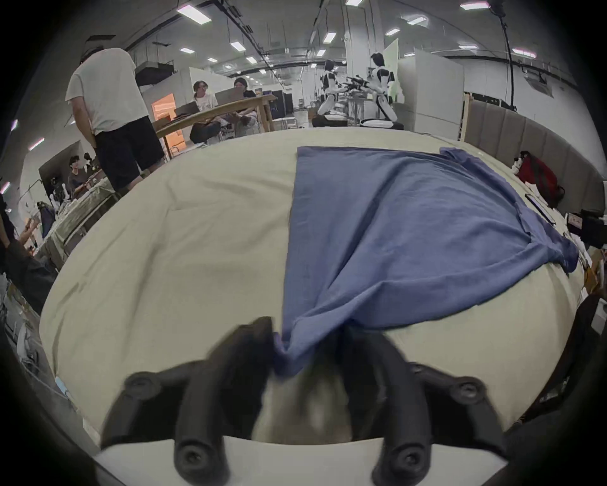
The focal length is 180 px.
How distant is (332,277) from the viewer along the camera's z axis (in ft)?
0.493

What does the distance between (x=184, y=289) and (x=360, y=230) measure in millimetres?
198

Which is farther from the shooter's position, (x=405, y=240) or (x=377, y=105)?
(x=377, y=105)

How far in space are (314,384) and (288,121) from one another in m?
2.499

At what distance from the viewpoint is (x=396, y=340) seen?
10.7 cm

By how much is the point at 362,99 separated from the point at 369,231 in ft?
12.553

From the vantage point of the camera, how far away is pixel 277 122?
1.949 meters

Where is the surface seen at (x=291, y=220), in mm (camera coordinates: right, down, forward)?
(-15, -29, 220)

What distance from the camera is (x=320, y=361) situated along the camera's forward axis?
0.326 feet

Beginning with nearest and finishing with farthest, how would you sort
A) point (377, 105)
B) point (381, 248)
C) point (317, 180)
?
1. point (381, 248)
2. point (317, 180)
3. point (377, 105)

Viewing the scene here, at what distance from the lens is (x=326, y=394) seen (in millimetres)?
89

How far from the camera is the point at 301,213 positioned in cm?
22.7

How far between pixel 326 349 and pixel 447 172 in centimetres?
48.1

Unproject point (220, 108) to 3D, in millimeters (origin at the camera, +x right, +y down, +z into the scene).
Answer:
(-770, -1236, 1230)

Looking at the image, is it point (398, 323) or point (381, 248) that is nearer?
point (398, 323)

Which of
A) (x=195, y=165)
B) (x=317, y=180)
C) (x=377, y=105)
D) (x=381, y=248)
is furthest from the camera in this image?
(x=377, y=105)

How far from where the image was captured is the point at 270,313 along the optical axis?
135mm

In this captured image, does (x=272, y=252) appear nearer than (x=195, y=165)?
Yes

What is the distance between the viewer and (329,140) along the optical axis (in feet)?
1.817

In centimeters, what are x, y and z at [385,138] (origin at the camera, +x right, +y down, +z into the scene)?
(32.6, -42.5, 60.1)

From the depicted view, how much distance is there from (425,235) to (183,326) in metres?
0.267

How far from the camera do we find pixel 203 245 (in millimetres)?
202

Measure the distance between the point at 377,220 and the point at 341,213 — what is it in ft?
0.150
